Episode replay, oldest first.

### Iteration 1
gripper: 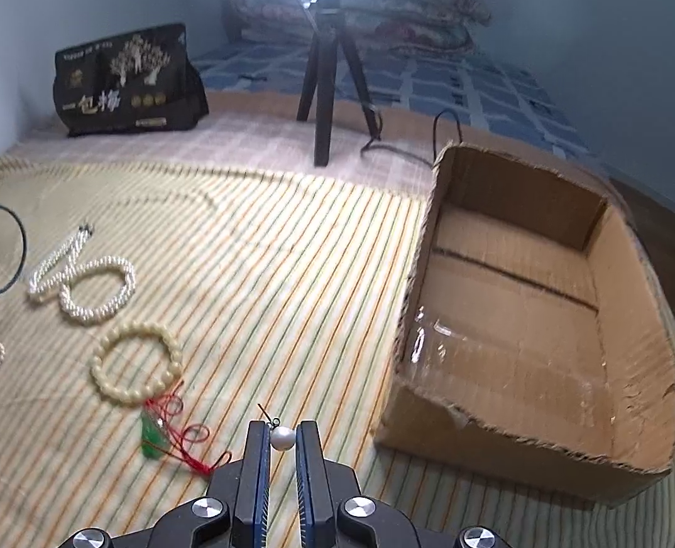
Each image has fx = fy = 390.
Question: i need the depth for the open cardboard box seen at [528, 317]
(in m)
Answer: 0.26 meters.

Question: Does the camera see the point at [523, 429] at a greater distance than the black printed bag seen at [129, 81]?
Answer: No.

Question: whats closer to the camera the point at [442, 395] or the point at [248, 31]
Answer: The point at [442, 395].

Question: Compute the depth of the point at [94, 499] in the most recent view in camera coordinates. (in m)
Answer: 0.15 meters.

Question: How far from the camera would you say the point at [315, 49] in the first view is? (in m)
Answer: 0.40 meters.


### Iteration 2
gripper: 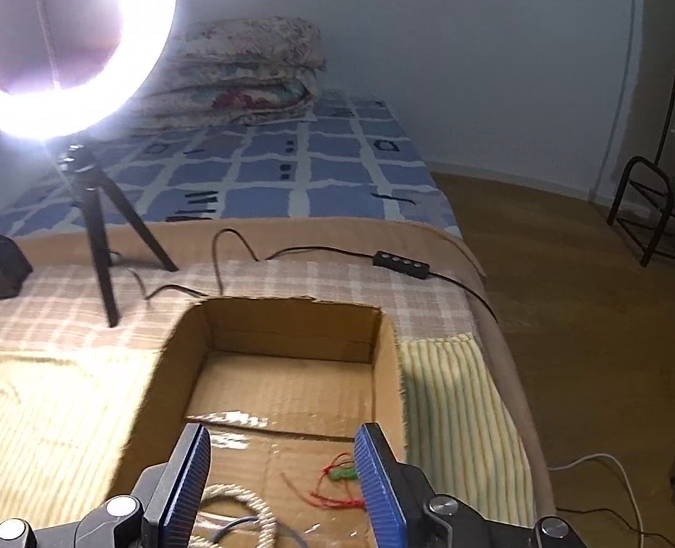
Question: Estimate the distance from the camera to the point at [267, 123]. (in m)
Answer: 1.03 meters.

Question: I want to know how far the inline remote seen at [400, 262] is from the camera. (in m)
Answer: 0.47 meters.

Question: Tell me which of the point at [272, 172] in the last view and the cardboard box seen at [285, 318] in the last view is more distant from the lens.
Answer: The point at [272, 172] in the last view.


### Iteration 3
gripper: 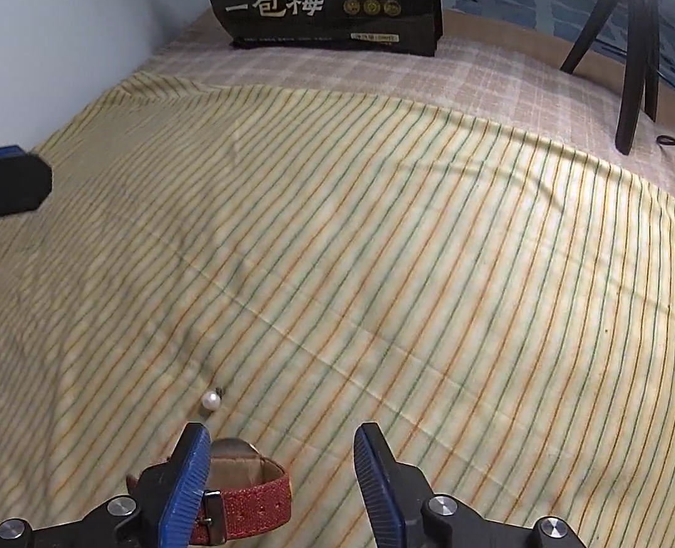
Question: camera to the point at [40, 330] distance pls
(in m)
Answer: 0.20 meters.

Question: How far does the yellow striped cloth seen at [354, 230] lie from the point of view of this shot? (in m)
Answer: 0.21 meters.

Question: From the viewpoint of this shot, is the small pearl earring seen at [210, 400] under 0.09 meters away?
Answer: No.


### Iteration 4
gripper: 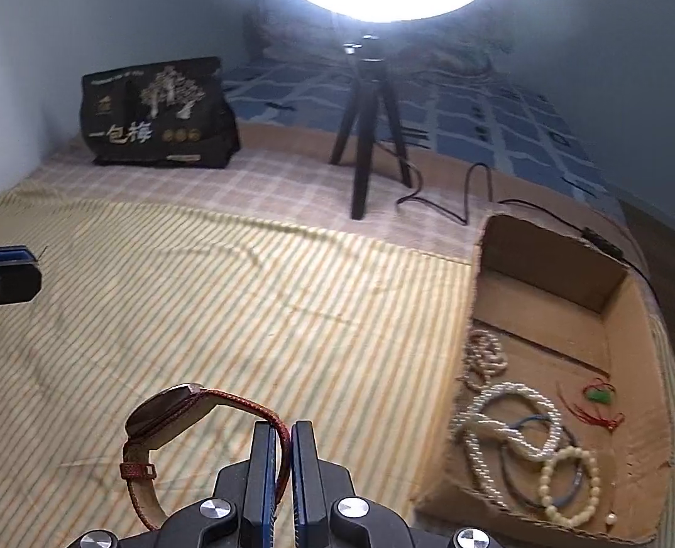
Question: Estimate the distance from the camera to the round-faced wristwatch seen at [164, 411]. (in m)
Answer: 0.11 meters.


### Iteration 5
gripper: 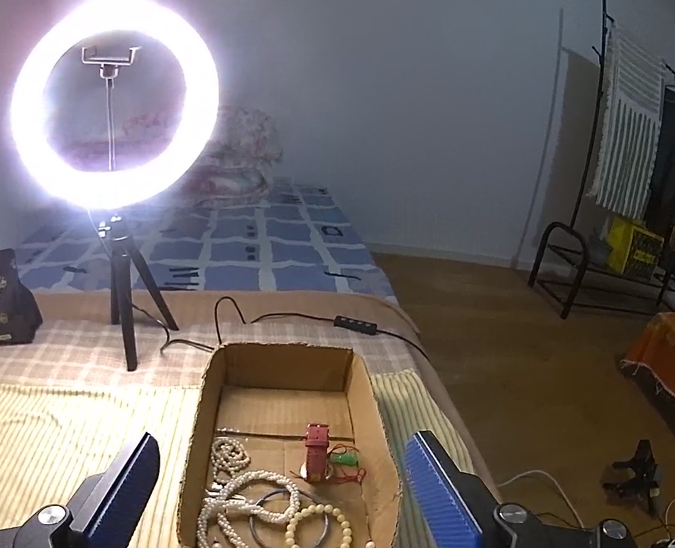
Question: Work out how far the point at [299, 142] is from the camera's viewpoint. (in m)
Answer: 1.64 meters.

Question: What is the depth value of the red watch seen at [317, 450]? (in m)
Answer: 0.32 meters.

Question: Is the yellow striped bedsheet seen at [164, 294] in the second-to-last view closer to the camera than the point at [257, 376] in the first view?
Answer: No.


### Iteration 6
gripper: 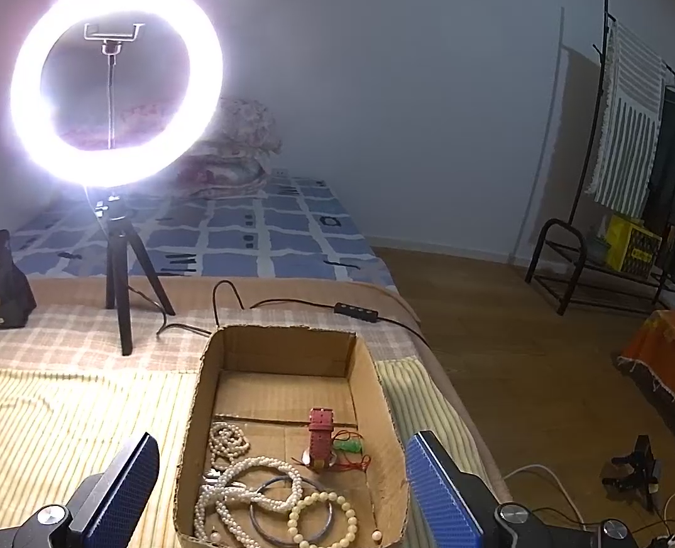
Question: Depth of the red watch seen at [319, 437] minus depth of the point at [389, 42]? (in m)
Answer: -1.20 meters.

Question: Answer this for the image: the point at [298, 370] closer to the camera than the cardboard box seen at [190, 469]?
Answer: No.

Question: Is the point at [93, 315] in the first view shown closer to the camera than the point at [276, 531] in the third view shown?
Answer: No.

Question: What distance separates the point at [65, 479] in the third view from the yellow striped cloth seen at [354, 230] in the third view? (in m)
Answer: 0.21 meters.

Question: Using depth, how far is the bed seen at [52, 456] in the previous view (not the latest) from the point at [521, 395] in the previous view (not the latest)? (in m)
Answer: 1.17 meters.

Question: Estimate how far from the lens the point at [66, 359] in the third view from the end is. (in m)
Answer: 0.25 meters.

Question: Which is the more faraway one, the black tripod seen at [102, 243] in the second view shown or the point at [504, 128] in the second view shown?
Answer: The point at [504, 128] in the second view shown.

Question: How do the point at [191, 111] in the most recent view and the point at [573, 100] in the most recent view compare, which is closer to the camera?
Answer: The point at [191, 111] in the most recent view.

